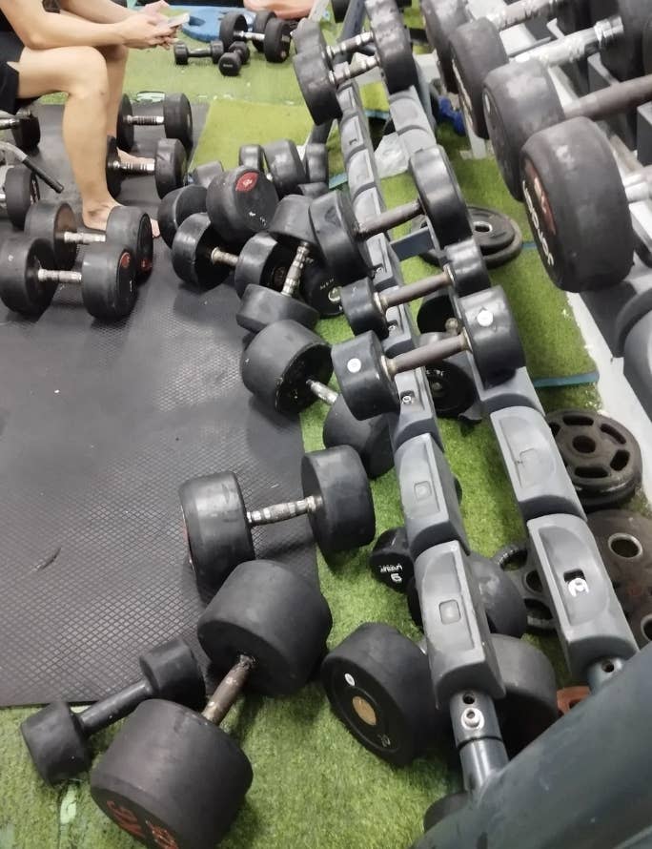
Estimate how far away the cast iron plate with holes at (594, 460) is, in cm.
143.1
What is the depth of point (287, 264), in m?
1.815
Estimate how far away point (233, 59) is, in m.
3.133
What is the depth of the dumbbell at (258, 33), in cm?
321.7
